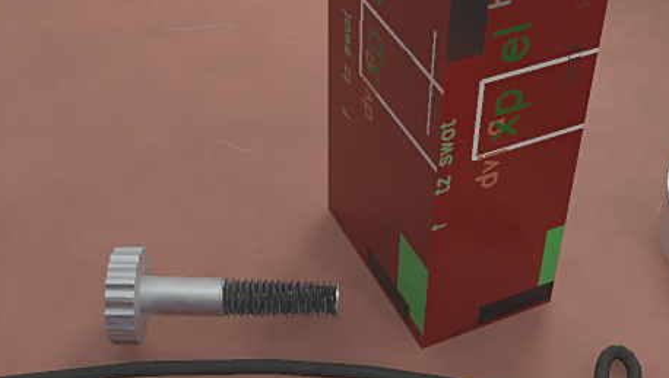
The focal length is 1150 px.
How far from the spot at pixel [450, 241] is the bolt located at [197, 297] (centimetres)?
10.1 centimetres

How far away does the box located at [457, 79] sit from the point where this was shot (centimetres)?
37.5 centimetres

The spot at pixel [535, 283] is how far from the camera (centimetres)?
46.7 centimetres

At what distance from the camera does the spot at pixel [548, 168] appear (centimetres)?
42.4 centimetres

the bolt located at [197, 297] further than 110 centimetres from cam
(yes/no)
no

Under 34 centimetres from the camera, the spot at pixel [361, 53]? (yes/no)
no

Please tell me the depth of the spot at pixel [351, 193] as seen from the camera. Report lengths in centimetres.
48.8 centimetres

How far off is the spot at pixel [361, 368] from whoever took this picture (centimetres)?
44.8 centimetres

